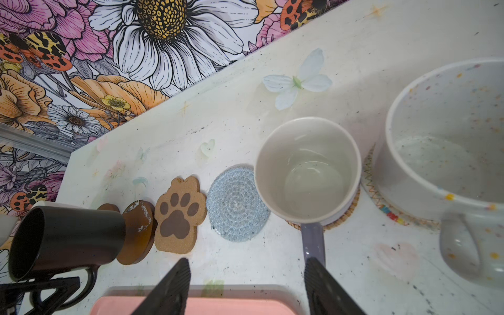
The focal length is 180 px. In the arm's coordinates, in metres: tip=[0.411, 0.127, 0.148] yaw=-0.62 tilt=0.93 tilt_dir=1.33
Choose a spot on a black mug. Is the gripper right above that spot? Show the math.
Black mug: at (68, 240)
Where the gripper would land: (300, 251)
Offset right in the image ≈ -0.263 m
Offset up in the image ≈ 0.009 m
Image right, in the arm's axes = (cos(yaw), sin(yaw)) = (cos(-0.62), sin(-0.62)) = (0.814, -0.581)
Image up, in the arm's axes = (-sin(yaw), cos(yaw)) = (0.581, 0.814)
Move = offset right × image right + offset up × image up = -0.263 × (0.814, -0.581) + 0.009 × (0.581, 0.814) = (-0.209, 0.160) m
Goal = tip + move = (0.411, 0.127) + (-0.209, 0.160) = (0.202, 0.287) m
Length of the move = √((-0.209)² + 0.160²) = 0.263 m
Lined up (within 0.02 m)? 0.263 ≥ 0.02, so no
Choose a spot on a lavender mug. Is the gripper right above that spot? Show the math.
Lavender mug: at (308, 169)
Where the gripper would land: (300, 251)
Offset right in the image ≈ 0.021 m
Offset up in the image ≈ 0.090 m
Image right, in the arm's axes = (cos(yaw), sin(yaw)) = (cos(-0.62), sin(-0.62)) = (0.814, -0.581)
Image up, in the arm's axes = (-sin(yaw), cos(yaw)) = (0.581, 0.814)
Move = offset right × image right + offset up × image up = 0.021 × (0.814, -0.581) + 0.090 × (0.581, 0.814) = (0.069, 0.061) m
Goal = tip + move = (0.411, 0.127) + (0.069, 0.061) = (0.480, 0.188) m
Length of the move = √(0.069² + 0.061²) = 0.092 m
Lined up (within 0.02 m)? 0.092 ≥ 0.02, so no
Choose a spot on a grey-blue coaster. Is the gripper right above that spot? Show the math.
Grey-blue coaster: at (237, 202)
Where the gripper would land: (300, 251)
Offset right in the image ≈ -0.083 m
Offset up in the image ≈ 0.059 m
Image right, in the arm's axes = (cos(yaw), sin(yaw)) = (cos(-0.62), sin(-0.62)) = (0.814, -0.581)
Image up, in the arm's axes = (-sin(yaw), cos(yaw)) = (0.581, 0.814)
Move = offset right × image right + offset up × image up = -0.083 × (0.814, -0.581) + 0.059 × (0.581, 0.814) = (-0.033, 0.096) m
Goal = tip + move = (0.411, 0.127) + (-0.033, 0.096) = (0.378, 0.223) m
Length of the move = √((-0.033)² + 0.096²) = 0.102 m
Lined up (within 0.02 m)? 0.102 ≥ 0.02, so no
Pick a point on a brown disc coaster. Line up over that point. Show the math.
Brown disc coaster: at (139, 234)
Where the gripper would land: (300, 251)
Offset right in the image ≈ -0.281 m
Offset up in the image ≈ 0.019 m
Image right, in the arm's axes = (cos(yaw), sin(yaw)) = (cos(-0.62), sin(-0.62)) = (0.814, -0.581)
Image up, in the arm's axes = (-sin(yaw), cos(yaw)) = (0.581, 0.814)
Move = offset right × image right + offset up × image up = -0.281 × (0.814, -0.581) + 0.019 × (0.581, 0.814) = (-0.218, 0.179) m
Goal = tip + move = (0.411, 0.127) + (-0.218, 0.179) = (0.193, 0.306) m
Length of the move = √((-0.218)² + 0.179²) = 0.282 m
Lined up before the move (within 0.02 m)? 0.282 ≥ 0.02, so no
